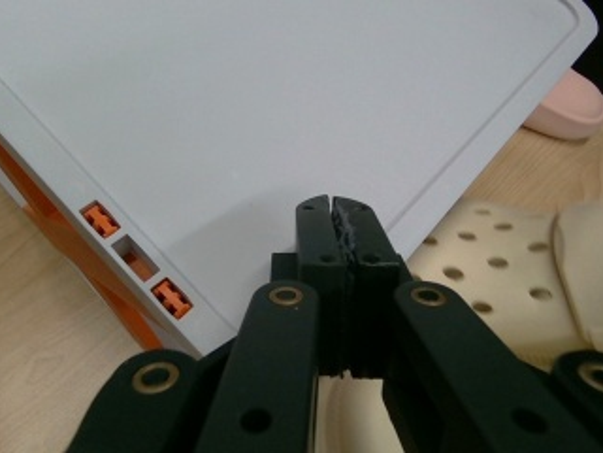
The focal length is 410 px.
How far off is the spot at 187,104 from whoever took this picture? 11.9 cm.
Need the farther of the spot at 272,216 and the spot at 592,144 from the camera. The spot at 592,144.
Let me know the depth of the spot at 575,134. 42.6 cm.
Is it the spot at 488,157 or the spot at 191,282 that's farther from the camera? The spot at 488,157.
Camera distance of the spot at 251,255? 10.7 cm.
